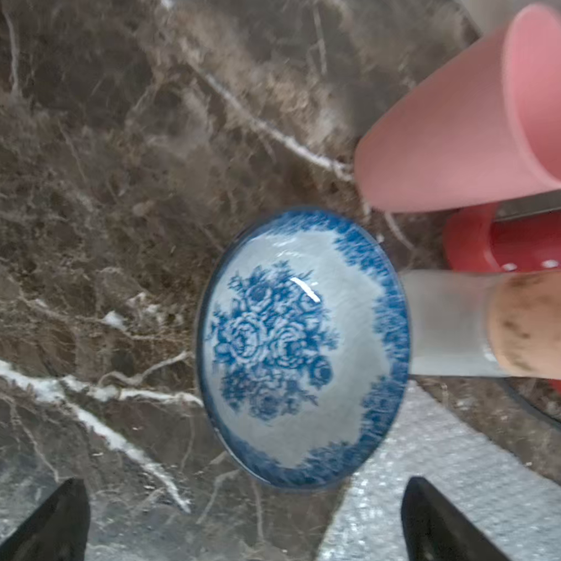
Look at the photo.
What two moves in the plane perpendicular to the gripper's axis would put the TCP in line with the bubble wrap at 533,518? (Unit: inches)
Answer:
Right 10.0 inches, then down 9.0 inches
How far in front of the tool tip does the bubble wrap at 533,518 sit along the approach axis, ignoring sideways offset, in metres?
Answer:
0.143 metres
